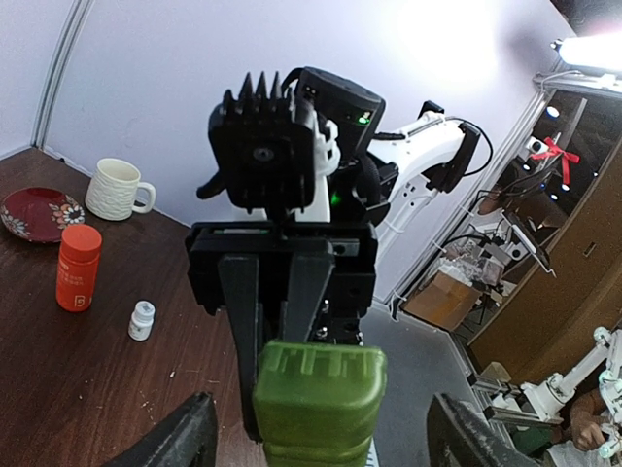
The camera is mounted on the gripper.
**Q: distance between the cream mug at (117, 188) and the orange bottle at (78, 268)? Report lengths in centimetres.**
The distance is about 24.0 cm.

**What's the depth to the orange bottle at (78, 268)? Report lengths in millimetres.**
About 309 mm from the camera.

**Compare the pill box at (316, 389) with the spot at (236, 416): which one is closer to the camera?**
The pill box at (316, 389), I think.

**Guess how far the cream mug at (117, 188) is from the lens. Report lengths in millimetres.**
That's 498 mm.

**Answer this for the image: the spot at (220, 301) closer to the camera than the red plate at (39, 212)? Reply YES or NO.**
YES.

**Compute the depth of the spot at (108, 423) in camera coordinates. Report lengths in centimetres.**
About 26.1 cm from the camera.

